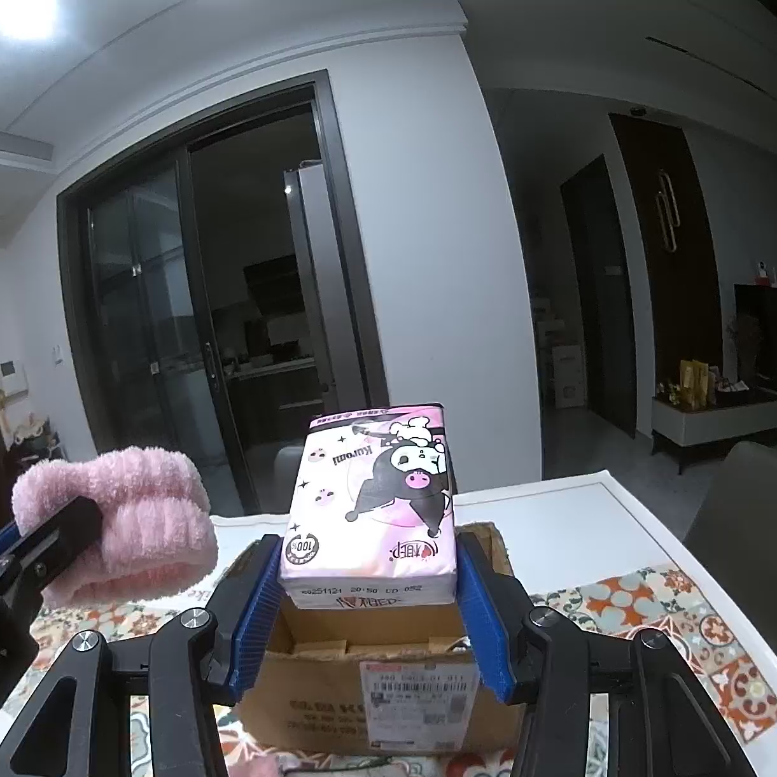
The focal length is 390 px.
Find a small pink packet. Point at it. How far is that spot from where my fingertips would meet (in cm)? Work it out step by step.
Where the fingertips would meet: at (370, 546), depth ≈ 12.9 cm
Small pink packet: at (370, 538), depth ≈ 10.9 cm
Ahead = object depth - fingertip depth = 10.9 - 12.9 = -2.0 cm
Right of the fingertips ≈ 0.0 cm
Down from the fingertips ≈ -0.8 cm
Total distance = √(ahead² + right² + down²) = √((-2.0)² + 0.0² + (-0.8)²) = 2.2 cm
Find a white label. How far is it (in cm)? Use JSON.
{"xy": [416, 705], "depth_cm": 21.7}
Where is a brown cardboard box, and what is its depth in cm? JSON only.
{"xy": [306, 702], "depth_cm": 22.9}
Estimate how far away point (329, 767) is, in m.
0.25
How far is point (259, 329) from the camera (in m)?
3.67
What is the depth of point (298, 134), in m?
1.54
